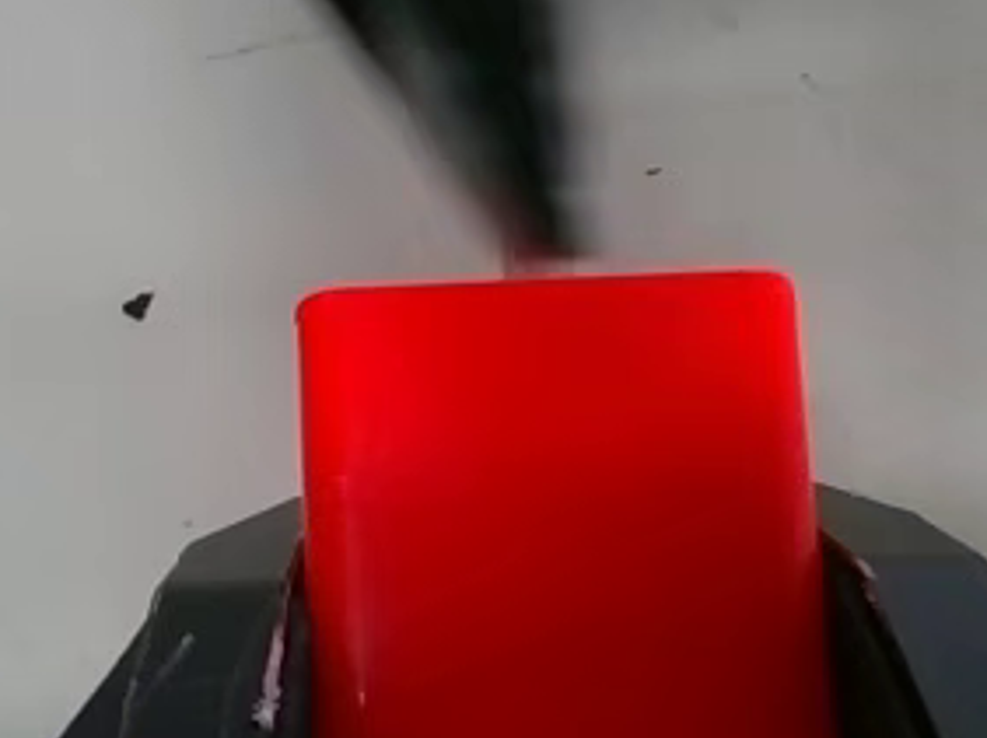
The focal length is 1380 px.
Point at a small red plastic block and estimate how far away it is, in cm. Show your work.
Position in the image: (561, 554)
Edges: (307, 547), (814, 522)
Size in the image = √((814 − 307)² + (547 − 522)²) = 508 px
Actual size ≈ 2.9 cm
Distance from the camera = focal length × actual size / size in the image = 1380 × 2.9 / 508 = 7.9 cm
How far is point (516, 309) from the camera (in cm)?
8.0
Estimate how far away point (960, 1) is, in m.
0.115
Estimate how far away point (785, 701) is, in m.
0.075
